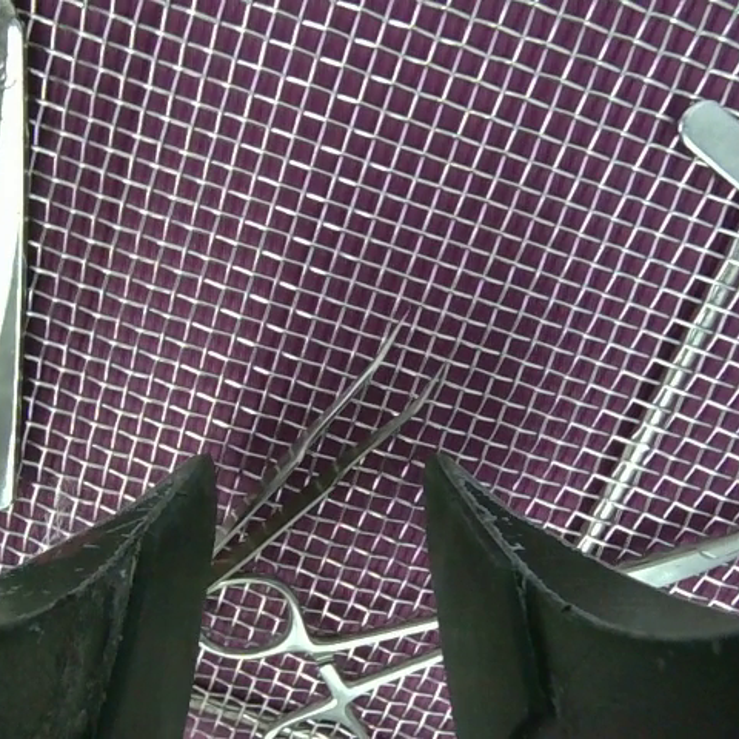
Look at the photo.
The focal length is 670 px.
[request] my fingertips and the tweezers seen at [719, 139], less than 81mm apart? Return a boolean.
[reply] False
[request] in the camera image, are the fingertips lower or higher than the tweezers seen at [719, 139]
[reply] Lower
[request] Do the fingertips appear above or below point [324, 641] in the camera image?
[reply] Above
